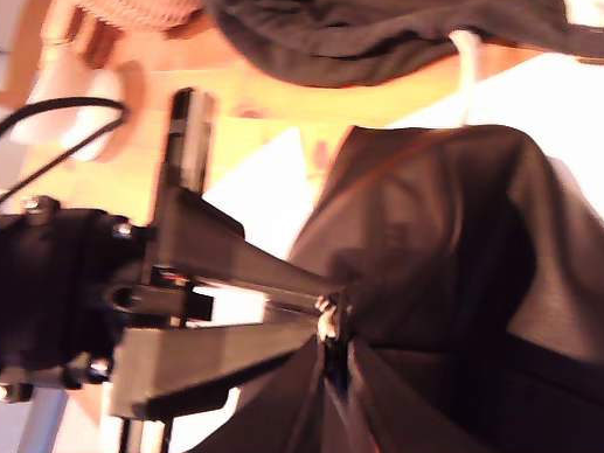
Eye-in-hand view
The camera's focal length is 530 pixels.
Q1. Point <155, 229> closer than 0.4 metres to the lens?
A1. Yes.

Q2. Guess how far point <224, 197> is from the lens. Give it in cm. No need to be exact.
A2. It's 47 centimetres away.

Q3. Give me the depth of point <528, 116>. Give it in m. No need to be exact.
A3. Point <528, 116> sits about 0.28 metres away.

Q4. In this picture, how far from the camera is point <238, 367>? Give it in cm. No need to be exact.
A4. The camera is 17 centimetres from point <238, 367>.

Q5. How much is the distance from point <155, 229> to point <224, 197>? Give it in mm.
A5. The distance is about 277 millimetres.

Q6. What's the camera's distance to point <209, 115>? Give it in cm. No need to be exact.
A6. 22 centimetres, roughly.

